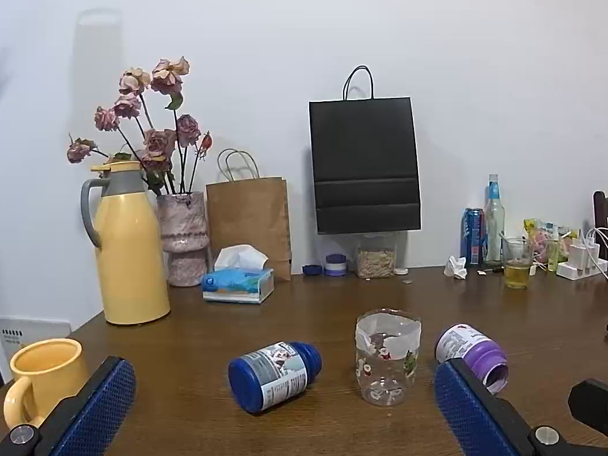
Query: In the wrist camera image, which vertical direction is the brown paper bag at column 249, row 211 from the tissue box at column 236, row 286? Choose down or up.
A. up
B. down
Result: A
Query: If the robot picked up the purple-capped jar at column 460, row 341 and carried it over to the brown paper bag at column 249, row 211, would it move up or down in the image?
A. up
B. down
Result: A
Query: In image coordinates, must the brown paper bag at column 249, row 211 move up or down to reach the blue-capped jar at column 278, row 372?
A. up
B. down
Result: B
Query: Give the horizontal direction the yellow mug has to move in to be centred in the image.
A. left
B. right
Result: B
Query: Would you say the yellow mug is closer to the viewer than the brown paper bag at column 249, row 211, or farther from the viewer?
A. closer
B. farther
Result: A
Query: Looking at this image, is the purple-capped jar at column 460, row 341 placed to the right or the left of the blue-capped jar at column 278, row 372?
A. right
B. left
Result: A
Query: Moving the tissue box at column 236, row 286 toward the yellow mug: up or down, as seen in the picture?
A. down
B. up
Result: A
